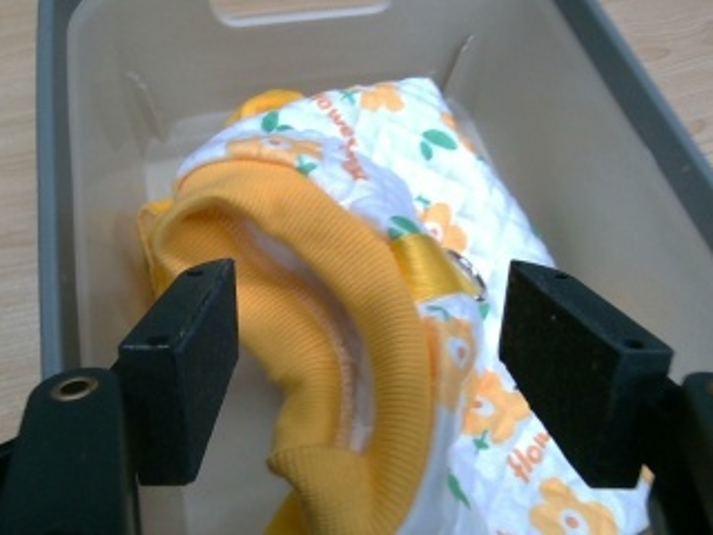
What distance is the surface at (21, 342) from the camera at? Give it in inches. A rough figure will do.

8 inches from the camera.

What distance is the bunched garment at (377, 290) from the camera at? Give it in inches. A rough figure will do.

5 inches from the camera.

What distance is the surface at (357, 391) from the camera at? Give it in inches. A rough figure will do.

6 inches from the camera.

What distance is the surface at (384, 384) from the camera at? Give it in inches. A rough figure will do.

5 inches from the camera.

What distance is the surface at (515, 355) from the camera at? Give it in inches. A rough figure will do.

4 inches from the camera.

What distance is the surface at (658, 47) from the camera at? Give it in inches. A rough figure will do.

13 inches from the camera.

